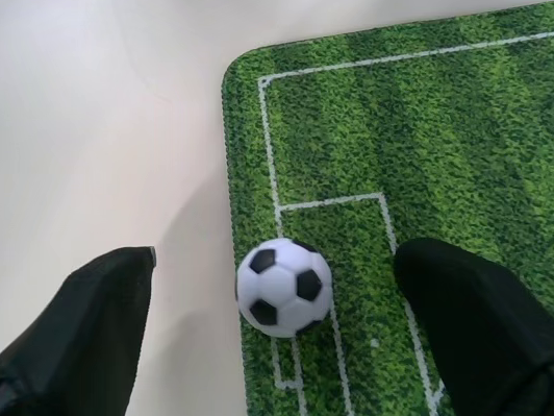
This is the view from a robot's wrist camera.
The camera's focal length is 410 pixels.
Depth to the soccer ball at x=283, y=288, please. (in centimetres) ~9.2 cm.
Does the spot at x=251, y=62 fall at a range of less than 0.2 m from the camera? Yes.
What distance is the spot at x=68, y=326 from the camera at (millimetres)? ~61 mm.
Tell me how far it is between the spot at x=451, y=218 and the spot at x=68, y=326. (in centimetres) ~9.8 cm.
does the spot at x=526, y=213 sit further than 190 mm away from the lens No.
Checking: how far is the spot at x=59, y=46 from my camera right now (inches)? ~6.3 in.
